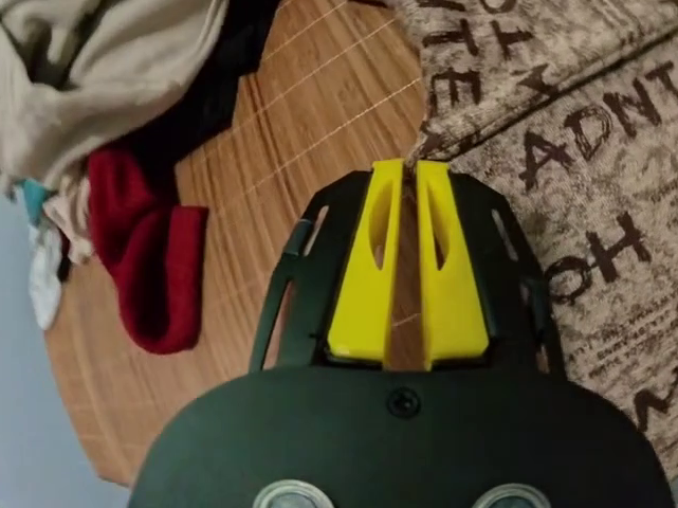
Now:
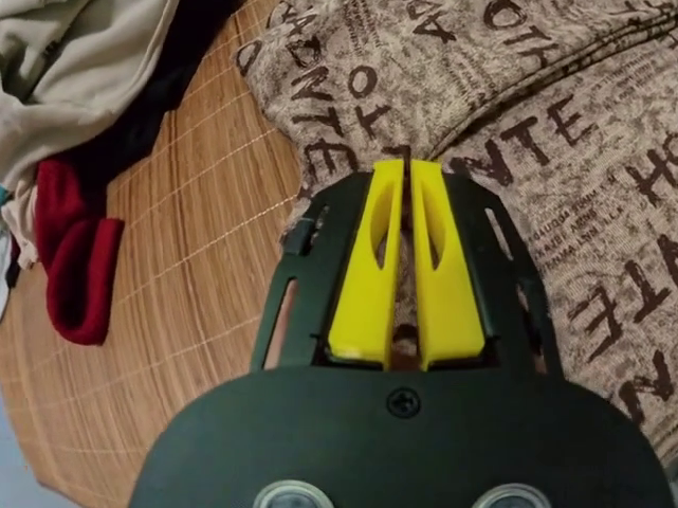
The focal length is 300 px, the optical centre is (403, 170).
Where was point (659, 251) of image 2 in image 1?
out of view
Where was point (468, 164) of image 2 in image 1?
[621, 102]
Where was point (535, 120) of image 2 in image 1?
[672, 64]
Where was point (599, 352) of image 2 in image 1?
out of view
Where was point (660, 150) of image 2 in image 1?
out of view
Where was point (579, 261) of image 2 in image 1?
out of view
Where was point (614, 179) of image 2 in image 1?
out of view
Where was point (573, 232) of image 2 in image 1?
out of view
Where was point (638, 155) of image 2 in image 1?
out of view
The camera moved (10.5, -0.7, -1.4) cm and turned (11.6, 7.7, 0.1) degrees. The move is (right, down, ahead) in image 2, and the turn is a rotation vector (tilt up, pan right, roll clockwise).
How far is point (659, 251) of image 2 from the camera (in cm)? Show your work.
Match in image 1: out of view, so can't triangulate
Depth: about 19.8 cm
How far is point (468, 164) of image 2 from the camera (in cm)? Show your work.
Match in image 1: (621, 102)
Lens distortion: too large to triangulate
Depth: about 26.9 cm
